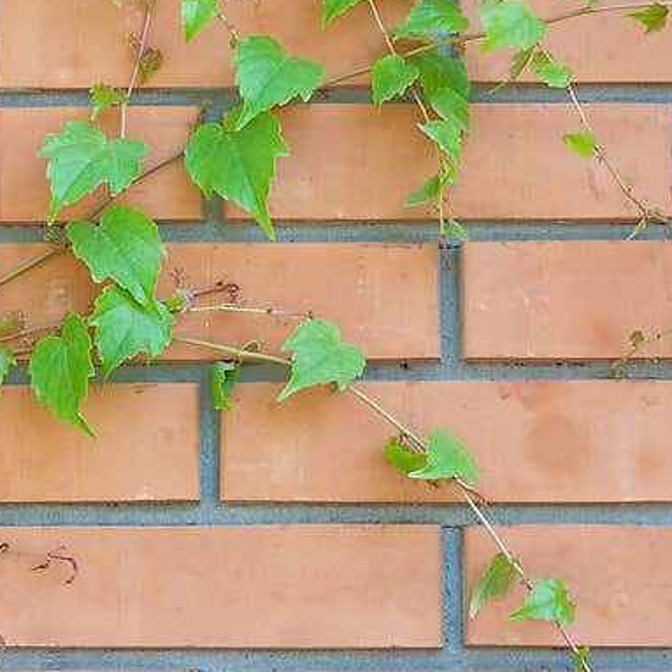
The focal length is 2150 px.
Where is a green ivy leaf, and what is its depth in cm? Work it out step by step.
Position in the image: (237, 164)
Endpoints: (211, 121), (274, 235)
Apparent span = √((274 − 211)² + (235 − 121)²) = 130 px
True span ≈ 6.8 cm
Distance from the camera = focal length × true span ÷ apparent span = 2150 × 6.8 ÷ 130 = 112.5 cm
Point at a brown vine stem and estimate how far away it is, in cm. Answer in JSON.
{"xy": [474, 511], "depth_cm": 112.7}
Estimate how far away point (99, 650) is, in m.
1.13
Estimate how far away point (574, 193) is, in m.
1.14
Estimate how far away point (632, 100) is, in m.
1.15
